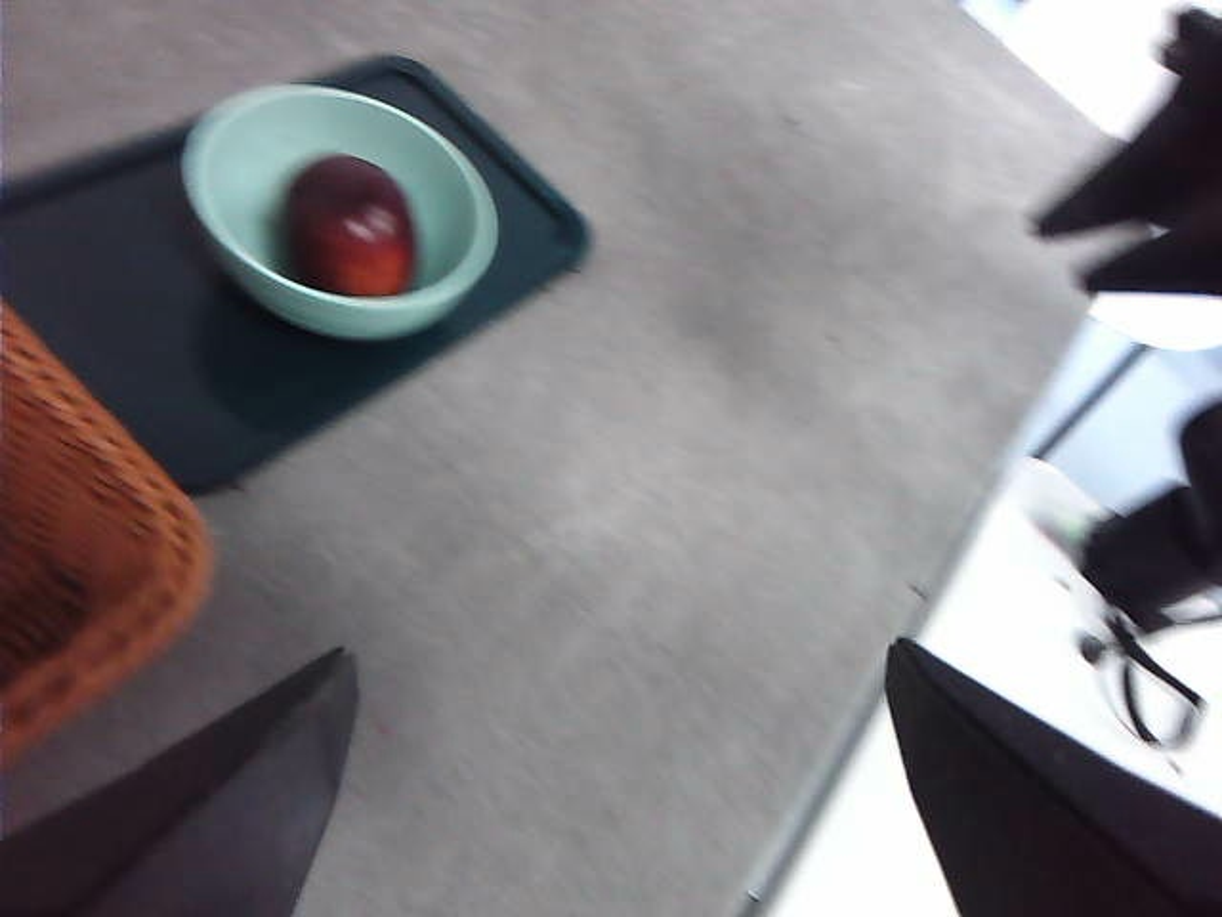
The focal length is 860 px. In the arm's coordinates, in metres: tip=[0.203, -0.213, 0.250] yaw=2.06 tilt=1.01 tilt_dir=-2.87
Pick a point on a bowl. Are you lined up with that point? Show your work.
Bowl: pixel (245, 151)
Spot straight below the gripper: (419, 911)
Error right in the picture ≈ -0.119 m
Error up in the picture ≈ 0.280 m
Picture right, in the arm's axes = (cos(yaw), sin(yaw)) = (cos(2.06), sin(2.06)) = (-0.470, 0.883)
Picture up, in the arm's axes = (-sin(yaw), cos(yaw)) = (-0.883, -0.470)
Move = error right × picture right + error up × picture up = -0.119 × (-0.470, 0.883) + 0.280 × (-0.883, -0.470) = (-0.191, -0.237) m
New position = tip + move = (0.203, -0.213) + (-0.191, -0.237) = (0.012, -0.450) m
Length of the move = √((-0.191)² + (-0.237)²) = 0.304 m
Lined up (within 0.02 m)? 0.304 ≥ 0.02, so no
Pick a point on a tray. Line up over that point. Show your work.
Tray: pixel (134, 365)
Spot straight below the gripper: (419, 911)
Error right in the picture ≈ -0.142 m
Error up in the picture ≈ 0.191 m
Picture right, in the arm's axes = (cos(yaw), sin(yaw)) = (cos(2.06), sin(2.06)) = (-0.470, 0.883)
Picture up, in the arm's axes = (-sin(yaw), cos(yaw)) = (-0.883, -0.470)
Move = error right × picture right + error up × picture up = -0.142 × (-0.470, 0.883) + 0.191 × (-0.883, -0.470) = (-0.102, -0.215) m
New position = tip + move = (0.203, -0.213) + (-0.102, -0.215) = (0.101, -0.428) m
Length of the move = √((-0.102)² + (-0.215)²) = 0.238 m
Lined up before the move (within 0.02 m)? 0.238 ≥ 0.02, so no
